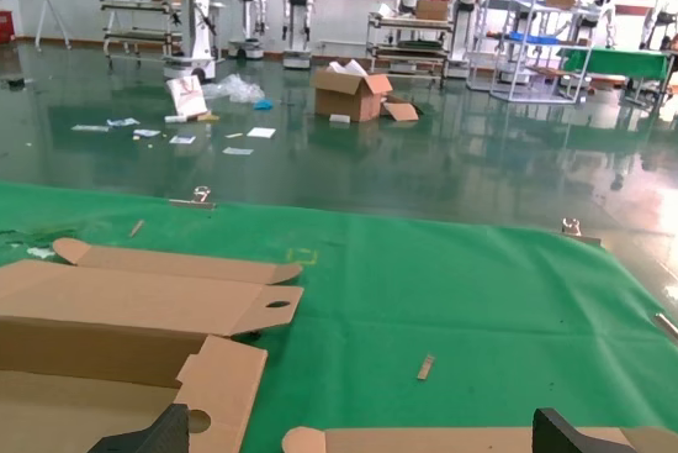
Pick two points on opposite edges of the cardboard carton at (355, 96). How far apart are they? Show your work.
True size ~ 58.4 cm
Opposite edges: (316, 93), (381, 99)
Size in pixels = sqrt((381 - 316)**2 + (99 - 93)**2) = 65 px
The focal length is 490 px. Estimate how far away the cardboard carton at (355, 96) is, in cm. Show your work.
Distance = focal length * true size / size in pixels = 490 * 58.4 / 65 = 440.2 cm
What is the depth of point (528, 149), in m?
3.85
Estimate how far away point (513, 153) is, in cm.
375.5
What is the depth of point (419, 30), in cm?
582.7
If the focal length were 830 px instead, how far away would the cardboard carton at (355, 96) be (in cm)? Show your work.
Distance = focal length * true size / size in pixels = 830 * 58.4 / 65 = 745.7 cm
